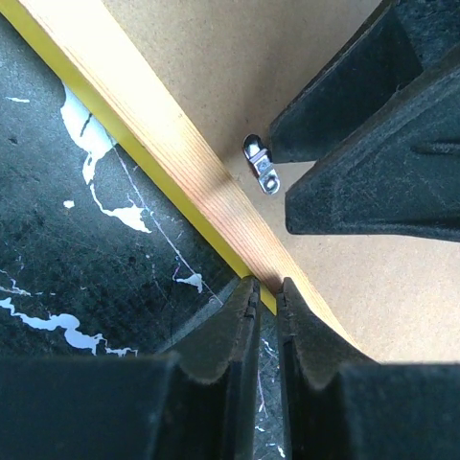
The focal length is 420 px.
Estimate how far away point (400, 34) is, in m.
0.120
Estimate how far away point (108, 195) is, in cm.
12.4
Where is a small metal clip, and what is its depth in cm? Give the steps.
Position in the image: (255, 150)
Edge pixels: (249, 135), (275, 192)
Size in the image = sqrt((275 - 249)^2 + (192 - 135)^2) = 63 px
Real size ≈ 2.2 cm
Distance = focal length * real size / size in the image = 420 * 2.2 / 63 = 14.7 cm
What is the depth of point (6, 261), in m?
0.111
